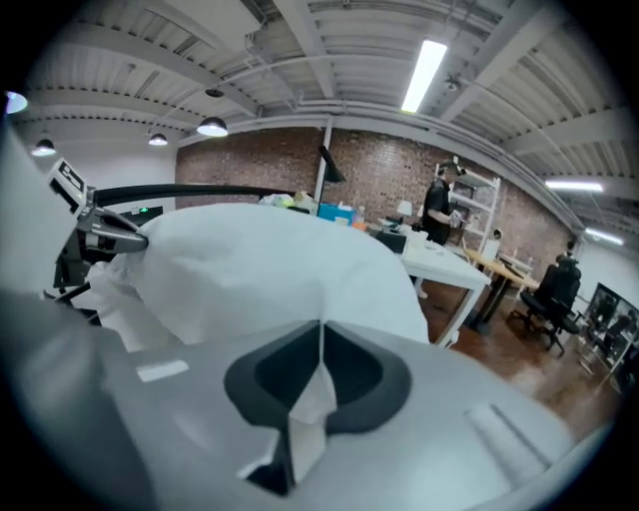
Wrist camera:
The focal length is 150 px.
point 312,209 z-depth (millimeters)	911
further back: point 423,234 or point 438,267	point 423,234
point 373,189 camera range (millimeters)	2617
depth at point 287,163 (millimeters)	2902
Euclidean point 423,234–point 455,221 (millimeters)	385
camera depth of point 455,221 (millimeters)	1098
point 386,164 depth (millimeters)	2431
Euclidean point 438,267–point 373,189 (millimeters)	2358
